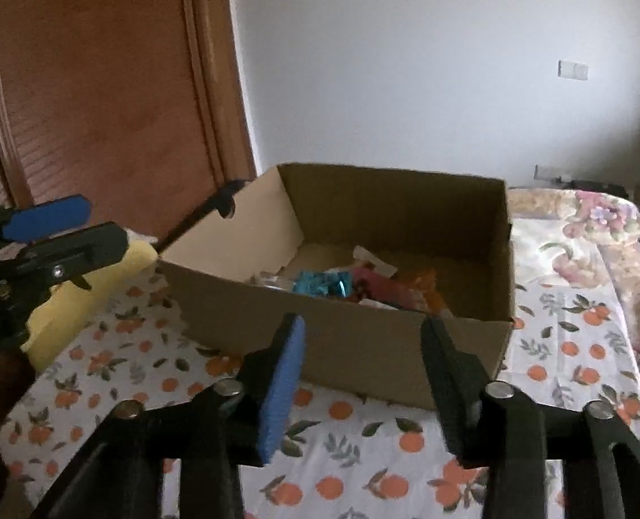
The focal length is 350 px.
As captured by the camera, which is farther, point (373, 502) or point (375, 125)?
point (375, 125)

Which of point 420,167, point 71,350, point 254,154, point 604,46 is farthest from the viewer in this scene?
point 254,154

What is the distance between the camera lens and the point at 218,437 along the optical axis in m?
0.068

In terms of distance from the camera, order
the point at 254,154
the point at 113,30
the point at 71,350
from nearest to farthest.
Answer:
the point at 71,350, the point at 113,30, the point at 254,154

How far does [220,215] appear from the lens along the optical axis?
15.49 inches

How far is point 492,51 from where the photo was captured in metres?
1.393

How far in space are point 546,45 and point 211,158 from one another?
5.541ft

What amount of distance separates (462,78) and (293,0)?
106.9cm

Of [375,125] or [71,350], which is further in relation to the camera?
[375,125]

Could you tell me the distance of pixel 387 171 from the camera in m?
0.412

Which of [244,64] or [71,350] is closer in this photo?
[71,350]

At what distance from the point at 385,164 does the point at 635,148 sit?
61.60 inches

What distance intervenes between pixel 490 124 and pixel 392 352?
5.970 feet

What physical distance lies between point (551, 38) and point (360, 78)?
1095mm

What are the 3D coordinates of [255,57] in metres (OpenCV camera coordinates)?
(-0.441, -1.252, 1.904)

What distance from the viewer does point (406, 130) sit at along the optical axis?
1.848 metres

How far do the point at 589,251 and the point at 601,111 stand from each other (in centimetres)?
119.2

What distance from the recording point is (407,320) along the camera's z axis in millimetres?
217

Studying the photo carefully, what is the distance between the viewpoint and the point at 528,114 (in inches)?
59.21

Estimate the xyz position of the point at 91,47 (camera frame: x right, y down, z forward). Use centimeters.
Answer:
(-60.6, -51.3, 62.2)

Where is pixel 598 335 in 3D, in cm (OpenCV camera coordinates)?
(30.4, 9.3, 29.0)

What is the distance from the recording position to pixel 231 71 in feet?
6.112

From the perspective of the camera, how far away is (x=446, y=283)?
412 millimetres
